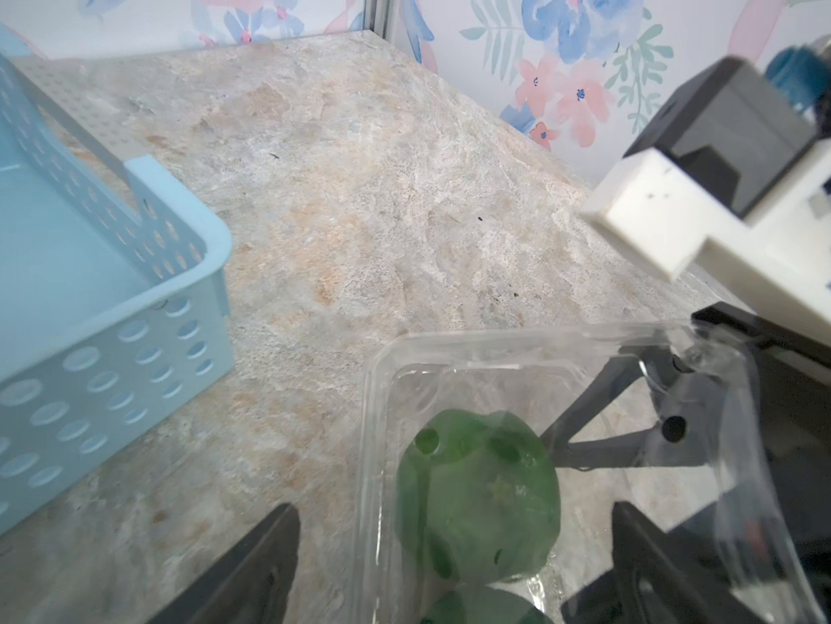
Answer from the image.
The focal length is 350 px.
**How far do the fingertips need to slide left or right to match up with the light-blue basket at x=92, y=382? No need to be exact.**
left by 13 cm

**how far till the fingertips are even with the light-blue basket
No need to be exact.**
roughly 4 cm

**Check the wrist cam and decide if the hand goes up or down to aim at the light-blue basket.**
up

